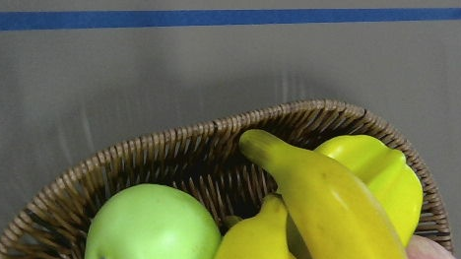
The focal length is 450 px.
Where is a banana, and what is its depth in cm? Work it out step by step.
Position in the image: (344, 225)
Edge pixels: (306, 245), (381, 205)
Size in the image = sqrt((381 - 306)^2 + (245 - 205)^2) = 85 px
True size ≈ 3.8 cm
Depth = focal length * true size / size in the image = 450 * 3.8 / 85 = 20.1 cm
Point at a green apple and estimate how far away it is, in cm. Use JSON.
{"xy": [153, 237], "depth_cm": 19.8}
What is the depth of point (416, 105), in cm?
36.0
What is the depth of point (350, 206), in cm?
20.0
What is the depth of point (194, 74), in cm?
28.5
